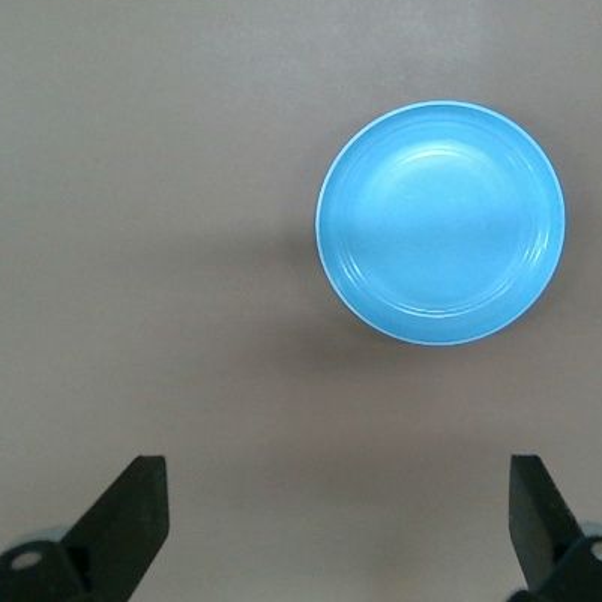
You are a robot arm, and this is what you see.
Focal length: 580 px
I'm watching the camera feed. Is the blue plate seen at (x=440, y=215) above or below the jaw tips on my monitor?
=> The blue plate seen at (x=440, y=215) appears above the jaw tips in the image.
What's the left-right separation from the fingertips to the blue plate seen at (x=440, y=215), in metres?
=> Best guess: 0.062 m right.
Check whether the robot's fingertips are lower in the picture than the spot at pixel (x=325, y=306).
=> Yes.
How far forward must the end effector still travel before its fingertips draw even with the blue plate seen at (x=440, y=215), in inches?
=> About 12.6 in along the axis.
